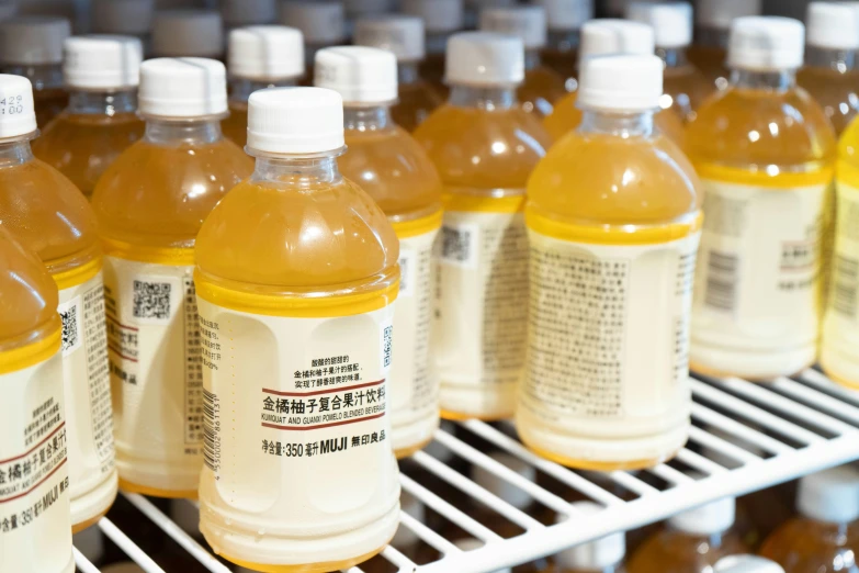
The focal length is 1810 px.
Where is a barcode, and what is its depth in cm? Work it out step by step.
Location: (211, 431)
Opposite edges: (207, 390), (213, 471)
Span in the image = √((213 − 207)² + (471 − 390)²) = 81 px
True span ≈ 2.8 cm
Distance = focal length × true span ÷ span in the image = 1810 × 2.8 ÷ 81 = 62.6 cm
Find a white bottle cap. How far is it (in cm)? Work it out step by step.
Location: (295, 121)
Opposite edges: (248, 120), (342, 121)
Span in the image = √((342 − 248)² + (121 − 120)²) = 94 px
True span ≈ 3.1 cm
Distance = focal length × true span ÷ span in the image = 1810 × 3.1 ÷ 94 = 59.7 cm
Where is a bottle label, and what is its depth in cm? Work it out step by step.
Location: (88, 381)
Opposite edges: (83, 273), (88, 517)
Span in the image = √((88 − 83)² + (517 − 273)²) = 244 px
True span ≈ 8.6 cm
Distance = focal length × true span ÷ span in the image = 1810 × 8.6 ÷ 244 = 63.8 cm
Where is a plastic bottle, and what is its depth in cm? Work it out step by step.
Location: (161, 269)
Opposite edges: (148, 493), (181, 58)
Span in the image = √((181 − 148)² + (493 − 58)²) = 436 px
True span ≈ 15.5 cm
Distance = focal length × true span ÷ span in the image = 1810 × 15.5 ÷ 436 = 64.3 cm
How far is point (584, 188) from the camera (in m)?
0.670
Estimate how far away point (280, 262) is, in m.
0.590
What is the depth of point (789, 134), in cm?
74.4
